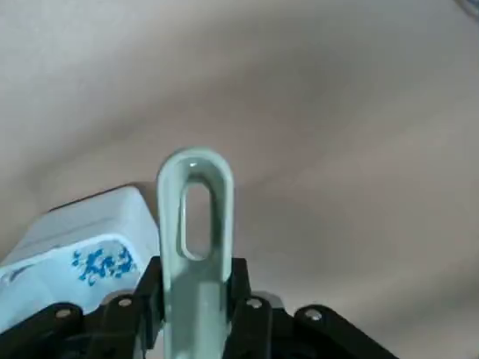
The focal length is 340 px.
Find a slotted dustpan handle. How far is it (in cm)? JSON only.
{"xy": [195, 331], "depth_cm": 14.3}
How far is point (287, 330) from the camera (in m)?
0.102
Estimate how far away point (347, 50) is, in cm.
39.9
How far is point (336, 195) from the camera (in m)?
0.478
